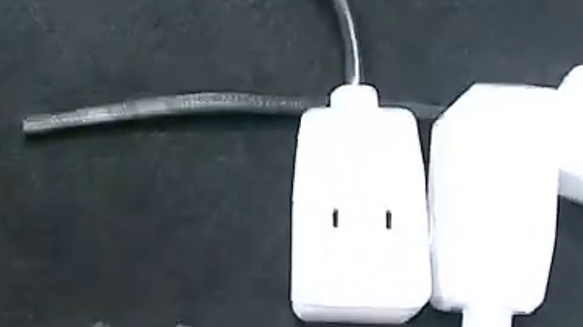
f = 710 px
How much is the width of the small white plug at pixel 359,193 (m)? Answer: 0.030 meters
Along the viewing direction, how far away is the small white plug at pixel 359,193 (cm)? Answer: 16.1 centimeters
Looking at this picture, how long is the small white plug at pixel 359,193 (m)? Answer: 0.059 meters
